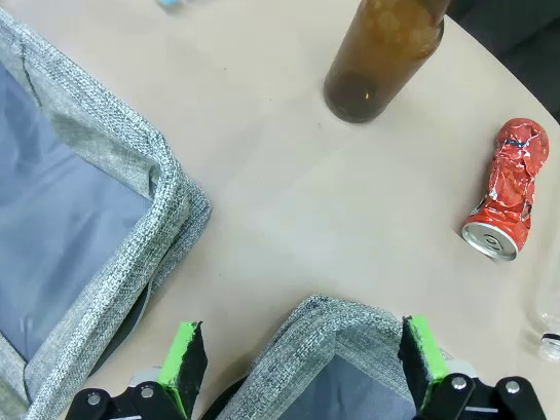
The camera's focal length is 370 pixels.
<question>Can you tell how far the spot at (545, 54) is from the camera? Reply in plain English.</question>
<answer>The spot at (545, 54) appears at a camera distance of 51.5 centimetres.</answer>
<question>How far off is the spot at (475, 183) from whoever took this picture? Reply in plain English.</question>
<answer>From the viewpoint of this photo, the spot at (475, 183) is 29.6 centimetres away.</answer>
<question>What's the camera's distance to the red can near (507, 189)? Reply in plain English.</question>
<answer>The camera is separated from the red can near (507, 189) by 26.2 centimetres.</answer>
